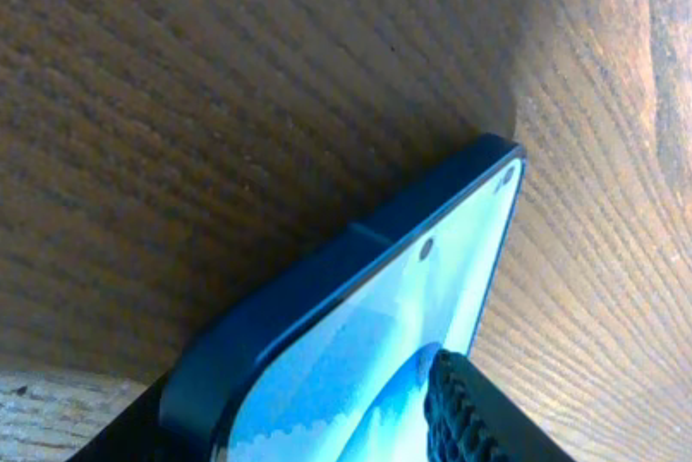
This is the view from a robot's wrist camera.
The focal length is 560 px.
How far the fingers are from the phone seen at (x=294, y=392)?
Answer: 0.7 in.
